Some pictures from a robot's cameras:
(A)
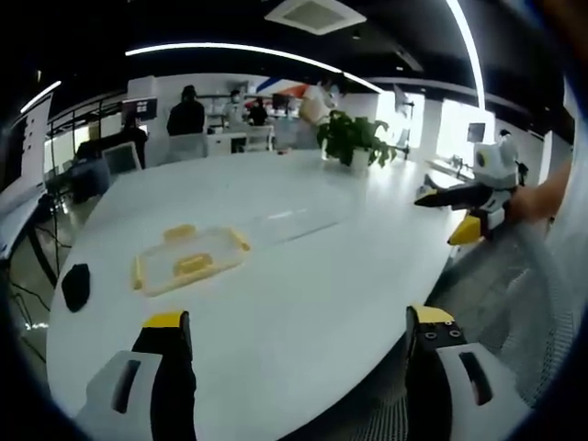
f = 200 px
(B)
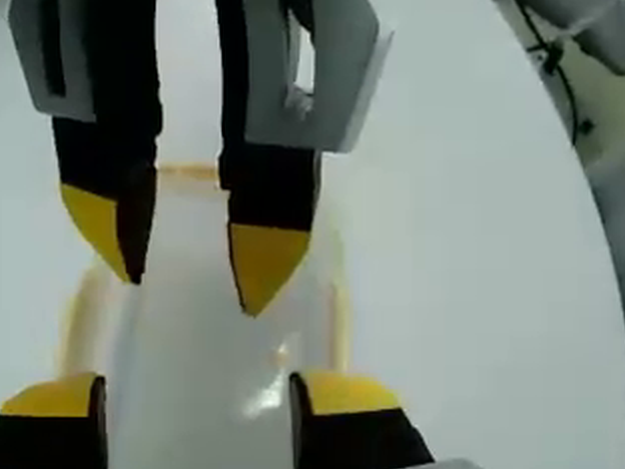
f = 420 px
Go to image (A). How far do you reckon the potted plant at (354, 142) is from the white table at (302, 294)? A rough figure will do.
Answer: 72 centimeters
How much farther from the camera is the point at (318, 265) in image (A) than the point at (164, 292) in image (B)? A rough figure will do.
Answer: 6 centimeters
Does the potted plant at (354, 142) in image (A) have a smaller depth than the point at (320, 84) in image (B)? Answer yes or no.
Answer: No
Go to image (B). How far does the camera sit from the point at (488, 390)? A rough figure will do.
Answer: 23 centimeters
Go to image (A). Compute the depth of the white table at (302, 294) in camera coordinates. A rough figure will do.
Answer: 24 centimeters
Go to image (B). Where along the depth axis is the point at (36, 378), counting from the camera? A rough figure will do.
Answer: 20 centimeters
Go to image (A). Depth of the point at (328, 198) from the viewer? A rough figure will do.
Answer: 54 centimeters
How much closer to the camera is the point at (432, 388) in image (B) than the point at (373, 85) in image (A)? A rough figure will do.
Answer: 439 centimeters
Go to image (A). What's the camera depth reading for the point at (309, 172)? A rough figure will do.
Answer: 80 centimeters
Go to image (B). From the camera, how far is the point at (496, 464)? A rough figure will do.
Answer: 21 centimeters
